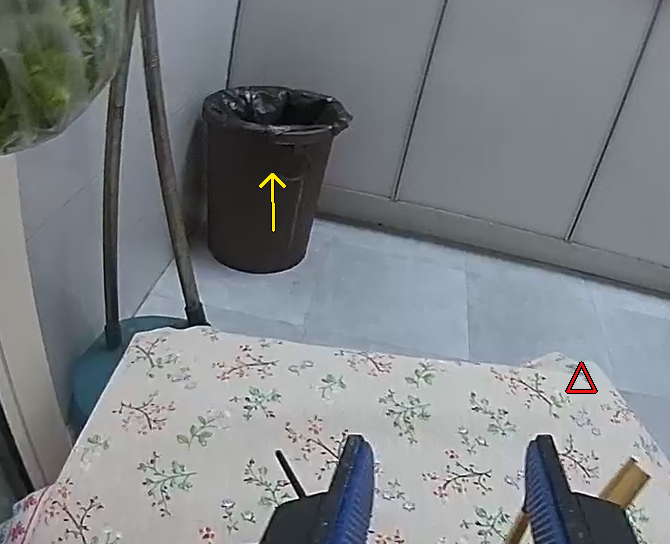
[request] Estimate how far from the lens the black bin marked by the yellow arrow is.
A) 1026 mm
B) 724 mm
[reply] A)
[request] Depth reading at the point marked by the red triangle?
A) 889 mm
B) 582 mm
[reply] B)
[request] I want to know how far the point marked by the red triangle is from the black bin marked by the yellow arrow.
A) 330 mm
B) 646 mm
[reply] B)
